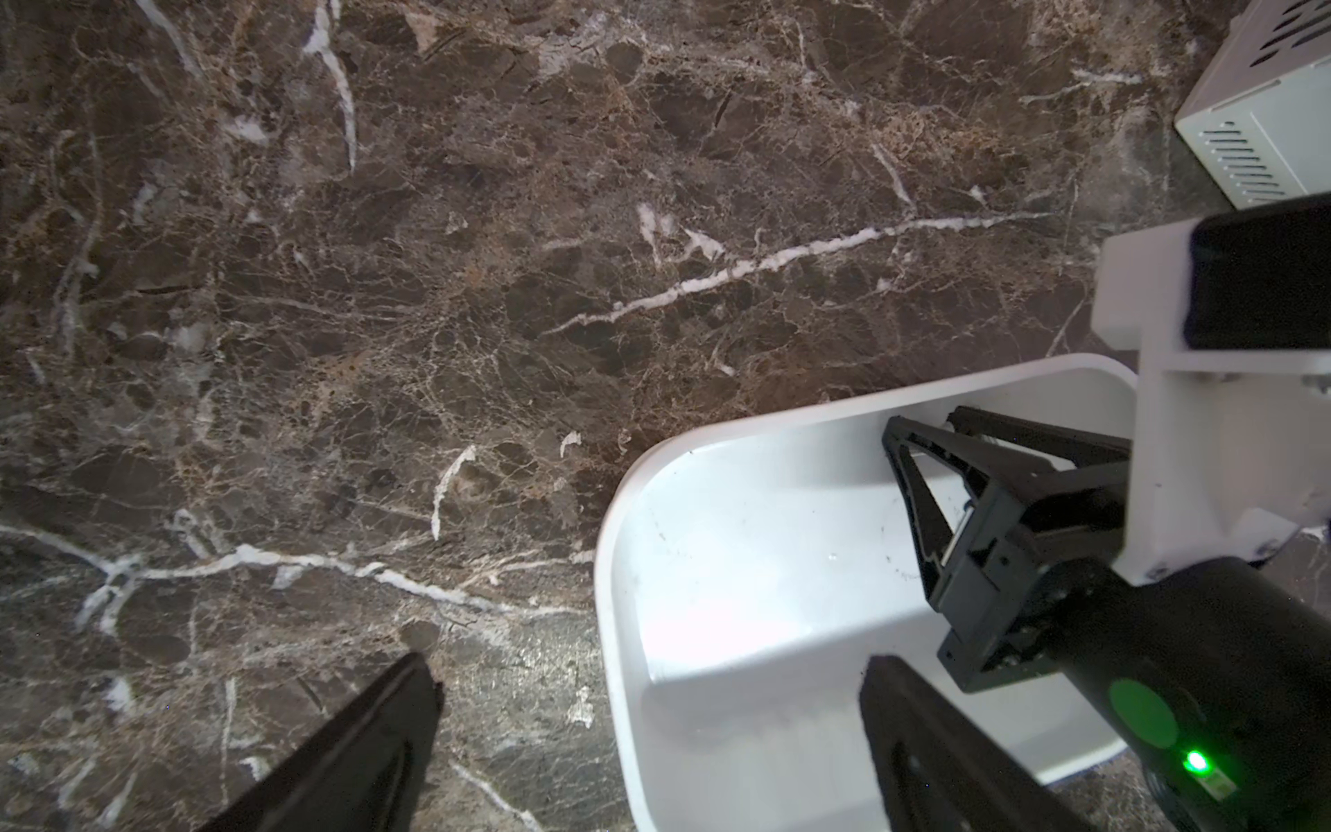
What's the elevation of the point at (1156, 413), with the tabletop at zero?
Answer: 0.122 m.
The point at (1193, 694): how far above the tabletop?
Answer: 0.131 m.
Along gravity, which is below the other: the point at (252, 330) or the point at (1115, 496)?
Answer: The point at (252, 330).
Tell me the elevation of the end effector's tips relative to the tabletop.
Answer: 0.126 m.
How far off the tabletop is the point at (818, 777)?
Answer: 0.037 m.
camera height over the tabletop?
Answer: 0.217 m.
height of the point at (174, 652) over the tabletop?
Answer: 0.000 m.
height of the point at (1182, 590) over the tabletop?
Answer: 0.121 m.
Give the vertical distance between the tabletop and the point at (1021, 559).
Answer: 0.107 m.
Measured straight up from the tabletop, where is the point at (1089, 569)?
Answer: 0.110 m.
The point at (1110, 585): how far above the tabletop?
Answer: 0.109 m.
